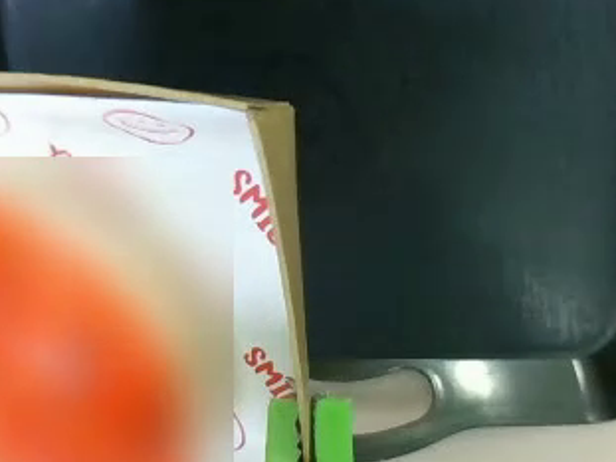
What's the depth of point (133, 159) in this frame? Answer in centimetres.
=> 12.8 centimetres
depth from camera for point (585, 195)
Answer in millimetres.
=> 266 millimetres
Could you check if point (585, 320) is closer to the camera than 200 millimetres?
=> no
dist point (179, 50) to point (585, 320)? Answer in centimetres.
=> 20.0 centimetres
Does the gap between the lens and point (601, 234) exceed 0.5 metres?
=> no
